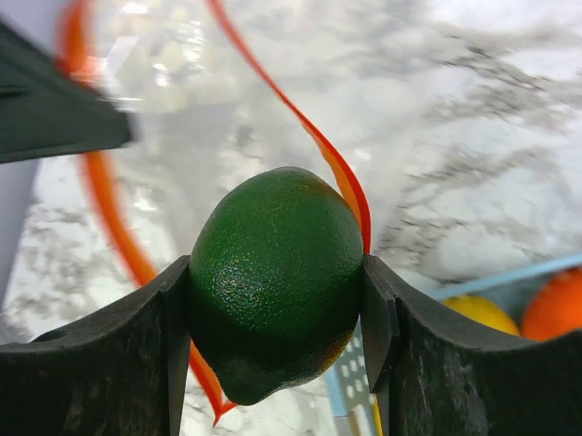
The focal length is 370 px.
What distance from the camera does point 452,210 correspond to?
1.020ft

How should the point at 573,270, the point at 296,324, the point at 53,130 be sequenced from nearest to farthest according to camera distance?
1. the point at 296,324
2. the point at 53,130
3. the point at 573,270

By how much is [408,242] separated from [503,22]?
0.670 feet

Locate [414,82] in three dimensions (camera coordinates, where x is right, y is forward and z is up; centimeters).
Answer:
(11.5, 34.0, 12.7)

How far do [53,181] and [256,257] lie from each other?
2.156 feet

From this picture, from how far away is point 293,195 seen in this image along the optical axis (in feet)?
0.42

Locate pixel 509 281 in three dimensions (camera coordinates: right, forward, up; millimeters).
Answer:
(170, 283, -50)

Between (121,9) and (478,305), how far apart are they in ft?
1.51

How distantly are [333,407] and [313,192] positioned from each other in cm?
18.9

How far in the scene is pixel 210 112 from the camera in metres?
0.47

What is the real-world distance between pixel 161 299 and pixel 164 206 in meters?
0.41

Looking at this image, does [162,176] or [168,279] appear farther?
[162,176]

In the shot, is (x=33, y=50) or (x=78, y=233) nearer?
(x=33, y=50)

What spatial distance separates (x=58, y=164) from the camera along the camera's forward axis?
63.2 centimetres

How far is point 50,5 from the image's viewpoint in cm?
64.6

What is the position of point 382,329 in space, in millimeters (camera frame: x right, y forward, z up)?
(26, 104, -32)

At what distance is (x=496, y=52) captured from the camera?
30.8 centimetres

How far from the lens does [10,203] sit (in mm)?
668

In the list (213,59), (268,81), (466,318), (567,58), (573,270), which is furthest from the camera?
(213,59)

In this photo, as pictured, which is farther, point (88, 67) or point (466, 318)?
point (88, 67)

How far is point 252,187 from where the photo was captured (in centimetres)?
13.2

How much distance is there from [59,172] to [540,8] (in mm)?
689

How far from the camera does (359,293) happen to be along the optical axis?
0.424ft
